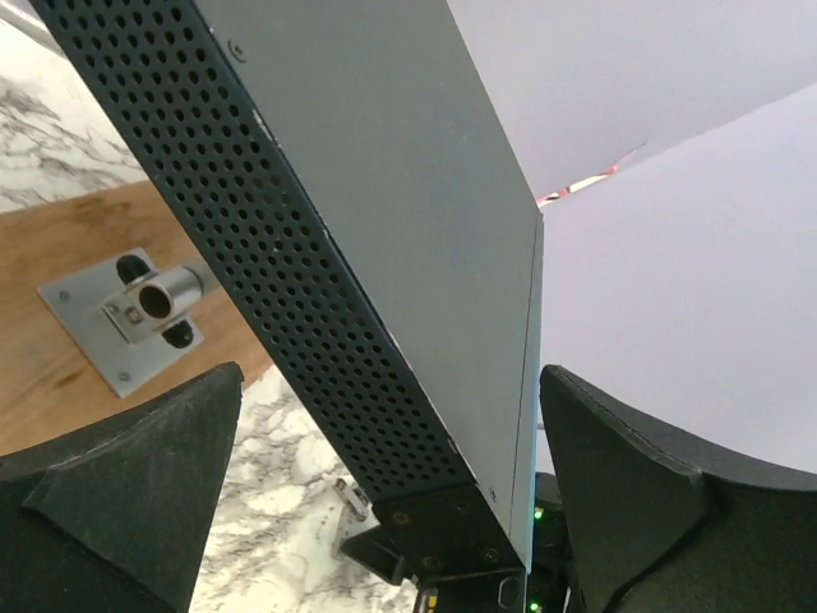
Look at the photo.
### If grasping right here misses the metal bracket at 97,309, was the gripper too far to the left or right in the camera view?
right

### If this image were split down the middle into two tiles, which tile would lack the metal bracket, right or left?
right

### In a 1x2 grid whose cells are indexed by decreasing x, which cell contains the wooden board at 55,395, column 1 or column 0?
column 1

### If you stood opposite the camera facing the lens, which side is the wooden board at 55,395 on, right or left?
right

